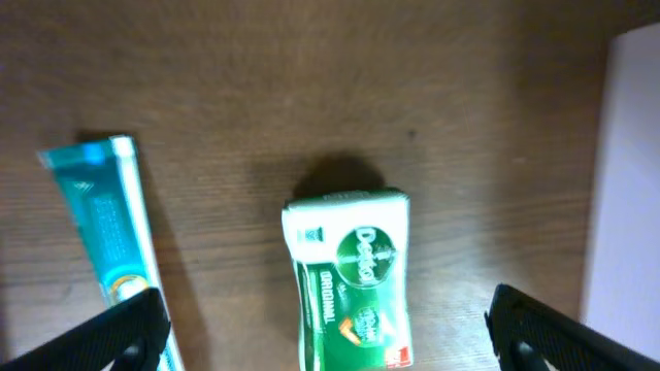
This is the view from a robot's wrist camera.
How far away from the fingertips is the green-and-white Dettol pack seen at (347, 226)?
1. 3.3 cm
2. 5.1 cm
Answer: 2
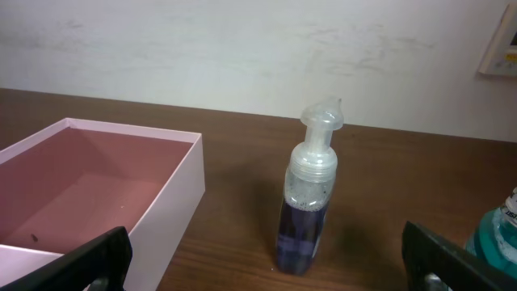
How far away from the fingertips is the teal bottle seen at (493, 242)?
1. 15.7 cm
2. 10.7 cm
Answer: 1
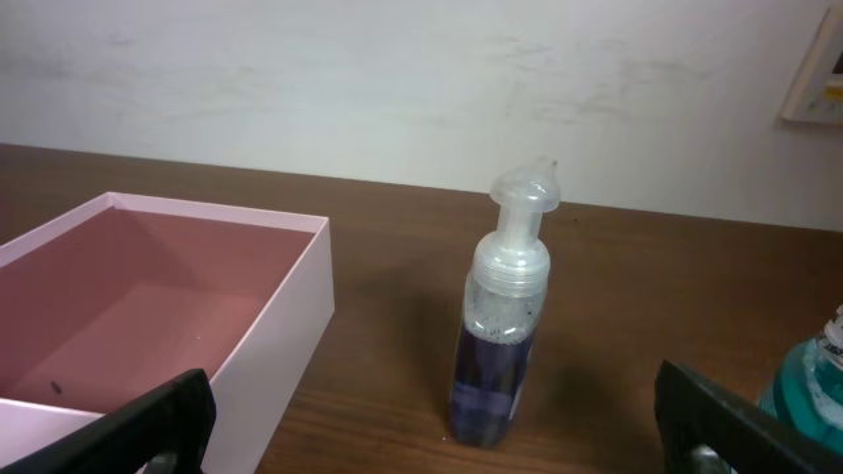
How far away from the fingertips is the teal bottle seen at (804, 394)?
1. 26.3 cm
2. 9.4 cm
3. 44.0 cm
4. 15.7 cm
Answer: 4
